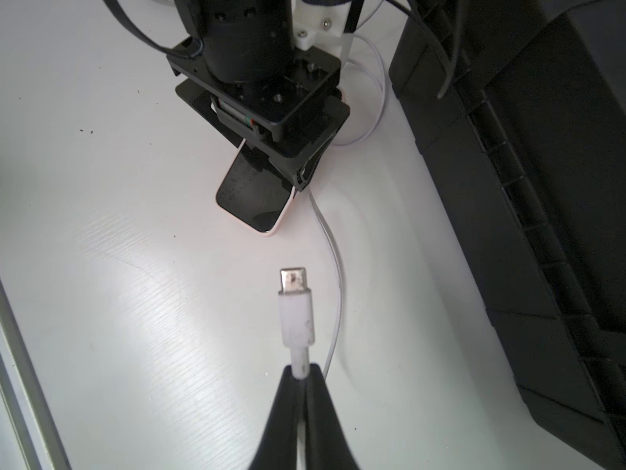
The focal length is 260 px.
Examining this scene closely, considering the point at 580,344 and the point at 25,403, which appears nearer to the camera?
the point at 580,344

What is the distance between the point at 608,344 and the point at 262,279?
10.12 inches

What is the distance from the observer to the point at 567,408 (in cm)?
22.3

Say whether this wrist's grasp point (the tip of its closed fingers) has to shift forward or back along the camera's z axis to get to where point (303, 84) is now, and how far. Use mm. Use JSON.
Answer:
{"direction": "forward", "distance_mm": 63}

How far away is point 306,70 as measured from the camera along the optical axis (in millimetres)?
162

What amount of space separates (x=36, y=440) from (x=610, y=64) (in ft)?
1.587

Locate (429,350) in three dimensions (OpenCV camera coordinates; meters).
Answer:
(0.119, 0.111, 0.281)

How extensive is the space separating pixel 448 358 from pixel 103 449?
0.340m

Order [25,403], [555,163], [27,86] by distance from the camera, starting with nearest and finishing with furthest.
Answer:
1. [555,163]
2. [25,403]
3. [27,86]

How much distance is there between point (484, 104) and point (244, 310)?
26.5cm

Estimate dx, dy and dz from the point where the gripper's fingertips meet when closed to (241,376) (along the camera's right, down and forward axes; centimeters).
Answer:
(-6.5, 8.0, 16.0)

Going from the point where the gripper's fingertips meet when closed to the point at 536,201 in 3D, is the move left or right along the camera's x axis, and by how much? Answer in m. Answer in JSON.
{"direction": "right", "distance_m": 0.158}

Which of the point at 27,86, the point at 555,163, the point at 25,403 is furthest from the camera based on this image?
the point at 27,86

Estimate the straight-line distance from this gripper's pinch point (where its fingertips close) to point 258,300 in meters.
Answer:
0.182

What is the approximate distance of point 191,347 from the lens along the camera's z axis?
10.05 inches

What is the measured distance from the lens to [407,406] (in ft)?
0.882

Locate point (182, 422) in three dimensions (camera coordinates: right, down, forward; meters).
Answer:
(-0.124, 0.164, 0.243)

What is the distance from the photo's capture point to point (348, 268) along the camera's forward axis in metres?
0.286

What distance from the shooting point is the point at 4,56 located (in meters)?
0.287

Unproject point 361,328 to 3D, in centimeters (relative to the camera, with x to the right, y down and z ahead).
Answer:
(4.9, 8.9, 27.7)

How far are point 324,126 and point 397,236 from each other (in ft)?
0.546

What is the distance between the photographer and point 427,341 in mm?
282

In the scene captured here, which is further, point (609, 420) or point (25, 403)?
point (25, 403)

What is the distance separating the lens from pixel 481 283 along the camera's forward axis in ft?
0.923

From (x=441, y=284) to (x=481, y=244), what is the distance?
59mm

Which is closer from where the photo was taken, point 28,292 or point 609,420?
point 609,420

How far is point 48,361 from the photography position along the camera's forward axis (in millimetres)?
238
